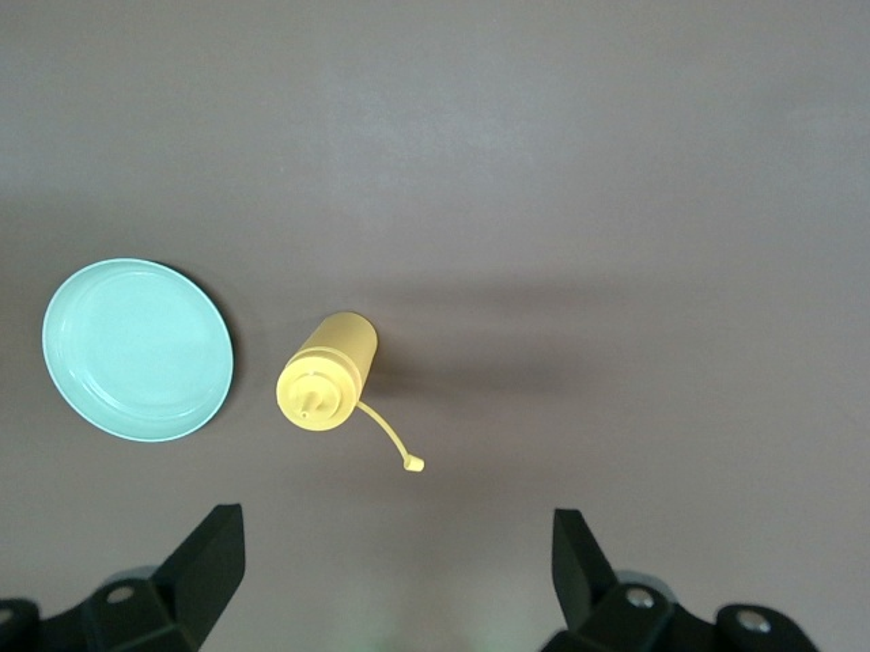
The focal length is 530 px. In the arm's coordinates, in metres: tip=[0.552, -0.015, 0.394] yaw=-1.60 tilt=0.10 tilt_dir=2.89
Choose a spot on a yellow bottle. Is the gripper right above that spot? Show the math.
Yellow bottle: at (321, 381)
Spot straight below the gripper: (432, 305)
Error right in the picture ≈ -0.080 m
Error up in the picture ≈ -0.028 m
Picture right, in the arm's axes = (cos(yaw), sin(yaw)) = (cos(-1.60), sin(-1.60)) = (-0.029, -1.000)
Picture up, in the arm's axes = (-sin(yaw), cos(yaw)) = (1.000, -0.029)
Move = error right × picture right + error up × picture up = -0.080 × (-0.029, -1.000) + (-0.028) × (1.000, -0.029) = (-0.026, 0.081) m
New position = tip + move = (0.552, -0.015) + (-0.026, 0.081) = (0.526, 0.066) m
Distance to move = √((-0.026)² + 0.081²) = 0.085 m
Lined up (within 0.02 m)? 0.085 ≥ 0.02, so no
